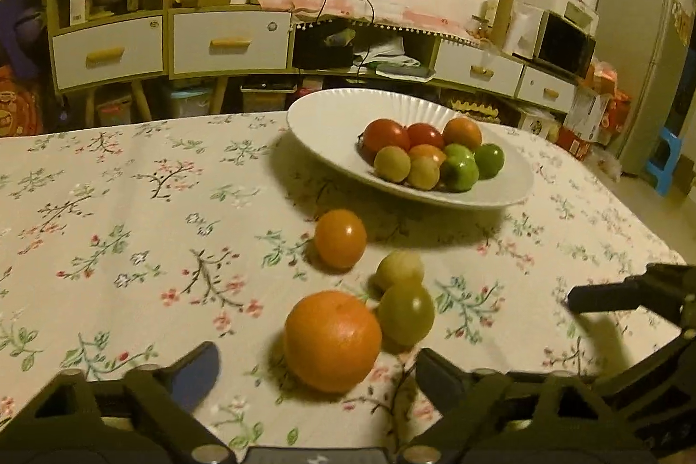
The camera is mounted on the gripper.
I'm curious how wide the large orange mandarin at (332,332) is. Use centimetres. Just the number.
Answer:
3.9
Estimate how far from the lens the large orange mandarin at (332,332) is. Use centimetres. Just the number.
Answer:
13.6
Work out how far the white ribbed plate is from the camera's viewpoint. Use centimetres. Just the number.
Answer:
29.6
